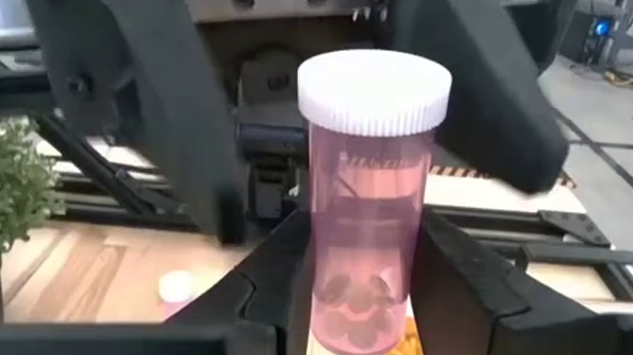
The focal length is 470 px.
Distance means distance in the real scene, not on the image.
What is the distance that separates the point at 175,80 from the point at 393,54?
43 millimetres

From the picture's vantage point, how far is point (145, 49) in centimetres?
7.4

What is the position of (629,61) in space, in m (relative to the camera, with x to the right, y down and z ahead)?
(2.733, -1.020, 4.033)

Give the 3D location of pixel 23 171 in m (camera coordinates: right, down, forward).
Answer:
(-0.206, -0.005, 0.323)

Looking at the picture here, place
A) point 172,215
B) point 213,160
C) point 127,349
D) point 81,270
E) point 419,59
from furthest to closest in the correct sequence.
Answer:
point 172,215
point 81,270
point 419,59
point 213,160
point 127,349

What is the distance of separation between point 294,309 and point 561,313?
36 mm

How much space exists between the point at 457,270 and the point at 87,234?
51.4 centimetres

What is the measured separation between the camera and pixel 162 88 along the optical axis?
72mm

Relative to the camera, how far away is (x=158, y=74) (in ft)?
0.238

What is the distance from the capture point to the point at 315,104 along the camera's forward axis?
7.7cm

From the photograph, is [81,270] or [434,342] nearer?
[434,342]

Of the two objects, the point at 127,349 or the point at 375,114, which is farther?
the point at 375,114

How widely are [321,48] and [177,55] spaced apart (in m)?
0.072

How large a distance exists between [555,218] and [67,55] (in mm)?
583

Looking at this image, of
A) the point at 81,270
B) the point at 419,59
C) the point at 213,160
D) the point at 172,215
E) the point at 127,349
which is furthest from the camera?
the point at 172,215

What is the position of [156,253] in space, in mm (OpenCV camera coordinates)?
(-168, 79, 492)

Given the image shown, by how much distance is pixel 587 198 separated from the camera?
2316mm

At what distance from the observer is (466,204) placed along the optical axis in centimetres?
60.4

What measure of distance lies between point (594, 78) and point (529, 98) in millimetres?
4665

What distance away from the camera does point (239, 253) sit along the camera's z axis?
501mm

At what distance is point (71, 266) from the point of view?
0.466m

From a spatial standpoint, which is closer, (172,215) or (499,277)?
(499,277)

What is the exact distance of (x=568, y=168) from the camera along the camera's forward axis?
8.583 ft
